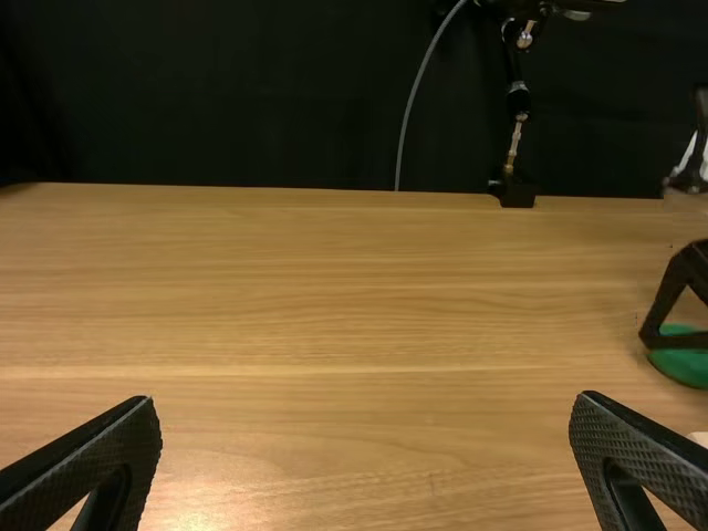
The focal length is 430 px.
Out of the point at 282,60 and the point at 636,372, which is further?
the point at 282,60

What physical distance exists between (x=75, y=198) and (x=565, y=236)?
0.61 metres

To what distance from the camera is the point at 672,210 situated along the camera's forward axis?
62.0 centimetres

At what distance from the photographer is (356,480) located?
237mm

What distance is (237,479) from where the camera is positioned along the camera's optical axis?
0.23 m

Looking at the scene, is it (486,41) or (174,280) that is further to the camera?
(486,41)

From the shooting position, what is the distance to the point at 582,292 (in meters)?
0.42

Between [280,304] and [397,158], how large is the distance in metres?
0.37

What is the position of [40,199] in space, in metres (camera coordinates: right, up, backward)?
(-0.394, 0.079, -0.532)

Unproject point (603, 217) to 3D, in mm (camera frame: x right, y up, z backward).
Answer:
(332, 62, -580)

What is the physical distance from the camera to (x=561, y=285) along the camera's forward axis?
425mm

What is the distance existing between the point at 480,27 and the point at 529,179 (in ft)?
0.72

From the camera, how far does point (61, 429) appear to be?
0.25 metres

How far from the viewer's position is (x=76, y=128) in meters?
0.60

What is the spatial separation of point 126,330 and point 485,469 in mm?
275

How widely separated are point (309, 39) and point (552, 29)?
0.34 meters

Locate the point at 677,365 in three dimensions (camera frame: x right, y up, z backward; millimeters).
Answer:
(232, -74, -311)

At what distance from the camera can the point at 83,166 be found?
62.4cm

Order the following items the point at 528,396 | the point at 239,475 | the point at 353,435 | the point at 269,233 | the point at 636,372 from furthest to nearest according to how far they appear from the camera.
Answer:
the point at 269,233
the point at 636,372
the point at 528,396
the point at 353,435
the point at 239,475

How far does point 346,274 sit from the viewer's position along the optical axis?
1.384 feet

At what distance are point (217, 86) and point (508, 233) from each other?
43.2cm

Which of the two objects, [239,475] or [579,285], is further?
[579,285]

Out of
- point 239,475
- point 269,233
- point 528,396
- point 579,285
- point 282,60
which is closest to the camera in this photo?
point 239,475
